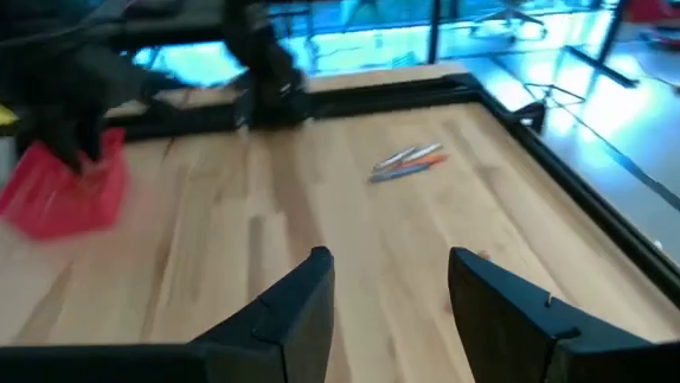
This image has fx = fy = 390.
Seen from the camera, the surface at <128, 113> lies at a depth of 68.2cm.
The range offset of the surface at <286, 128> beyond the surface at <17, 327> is 26.7cm.
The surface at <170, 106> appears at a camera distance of 63.3cm.
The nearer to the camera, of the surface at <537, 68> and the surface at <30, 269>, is the surface at <30, 269>.
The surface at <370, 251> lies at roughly 42.7cm from the camera.
